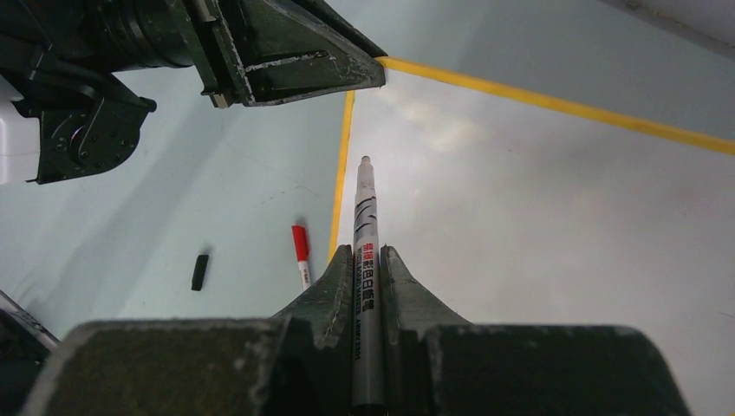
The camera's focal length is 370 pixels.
estimated depth of the spot at <283, 225>: 43.9 cm
lens-to-spot at <531, 101> distance: 21.7 cm
sensor-to-spot at <83, 118> distance: 23.7 cm
the spot at <83, 118> / the spot at <348, 229> distance: 19.9 cm
distance from camera to the spot at <348, 229>: 31.7 cm
more distant of the spot at <465, 285> / the spot at <614, 76>: the spot at <614, 76>
viewer distance to the spot at <226, 379>: 3.1 cm
d(the spot at <283, 225>, the spot at <226, 379>): 41.8 cm
